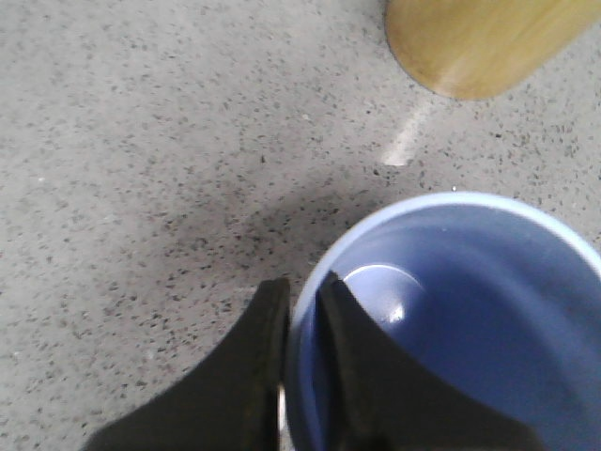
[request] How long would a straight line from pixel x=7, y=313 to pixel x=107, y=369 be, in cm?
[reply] 4.9 centimeters
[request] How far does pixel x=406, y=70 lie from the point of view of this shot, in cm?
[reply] 21.8 centimeters
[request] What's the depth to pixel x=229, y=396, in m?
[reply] 0.068 meters
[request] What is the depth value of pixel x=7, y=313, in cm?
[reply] 19.6 centimeters
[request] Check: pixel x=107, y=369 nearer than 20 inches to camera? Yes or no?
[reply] Yes
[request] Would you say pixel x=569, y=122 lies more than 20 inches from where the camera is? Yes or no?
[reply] No
